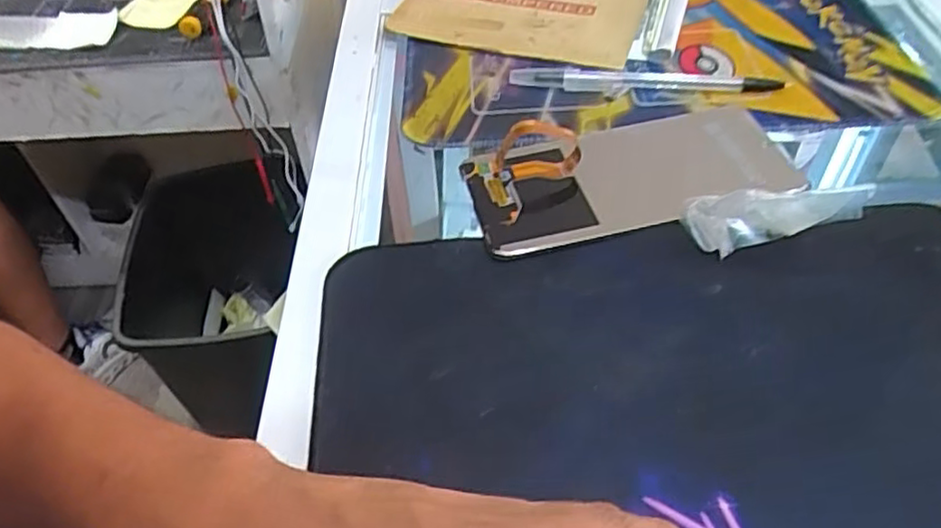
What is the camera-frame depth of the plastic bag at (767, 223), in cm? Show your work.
Opposite edges: (683, 223), (875, 191)
Real size parallel to the image plane ≈ 8.5 cm
Apparent size = √((875 − 683)² + (223 − 191)²) = 195 px
Focal length ≈ 690 px
Distance = focal length × real size ÷ apparent size = 690 × 8.5 ÷ 195 = 30.1 cm
